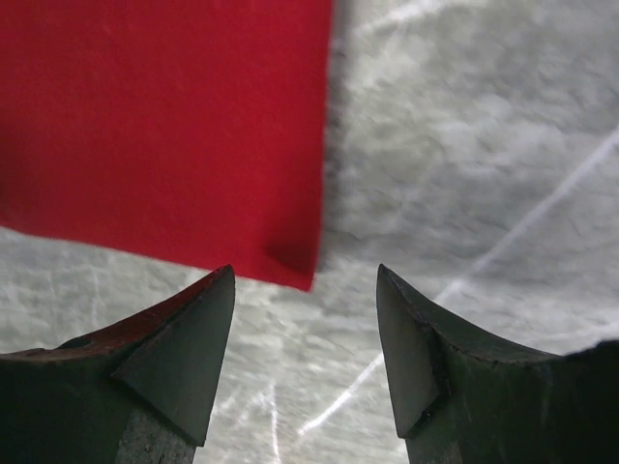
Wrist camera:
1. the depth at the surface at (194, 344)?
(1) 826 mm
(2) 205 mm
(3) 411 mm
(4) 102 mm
4
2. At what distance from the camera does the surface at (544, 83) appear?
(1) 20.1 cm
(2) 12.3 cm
2
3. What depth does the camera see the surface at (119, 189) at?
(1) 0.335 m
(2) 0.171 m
2
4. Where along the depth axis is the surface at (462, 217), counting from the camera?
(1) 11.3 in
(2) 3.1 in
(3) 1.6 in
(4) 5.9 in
4
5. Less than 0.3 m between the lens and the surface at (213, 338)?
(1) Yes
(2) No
1
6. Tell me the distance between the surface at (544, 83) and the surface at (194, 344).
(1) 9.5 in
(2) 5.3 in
2
